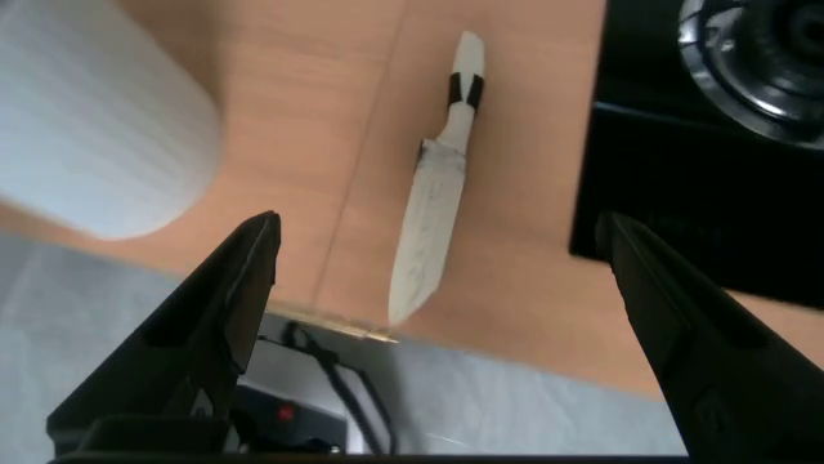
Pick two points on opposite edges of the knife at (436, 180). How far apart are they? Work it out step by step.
Actual size ≈ 4.3 cm
Edges: (415, 175), (463, 187)
Apparent size = √((463 - 415)² + (187 - 175)²) = 49 px
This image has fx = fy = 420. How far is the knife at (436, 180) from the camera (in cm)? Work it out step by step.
Distance = focal length · actual size / apparent size = 420 · 4.3 / 49 = 36.9 cm
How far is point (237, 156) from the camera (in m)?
0.40
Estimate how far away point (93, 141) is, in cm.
26.5
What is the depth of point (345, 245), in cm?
37.1
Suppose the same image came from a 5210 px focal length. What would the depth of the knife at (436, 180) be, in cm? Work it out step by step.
Distance = focal length · actual size / apparent size = 5210 · 4.3 / 49 = 457.2 cm
